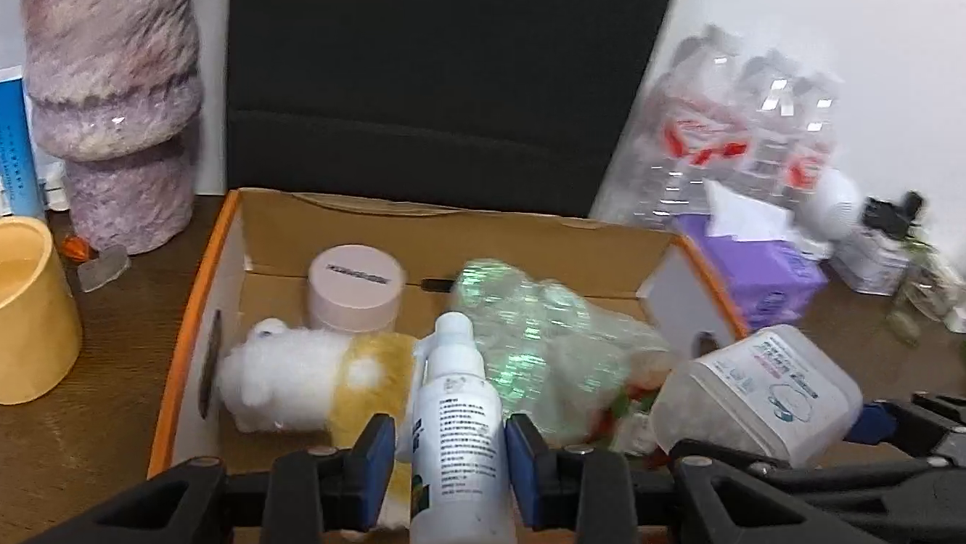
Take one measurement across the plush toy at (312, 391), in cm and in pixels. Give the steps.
Real span ≈ 5.3 cm
Edge pixels: (307, 432), (320, 330)
Span in pixels = √((320 − 307)² + (432 − 330)²) = 103 px
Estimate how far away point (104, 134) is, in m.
0.276
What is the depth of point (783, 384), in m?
0.179
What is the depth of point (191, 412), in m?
0.225
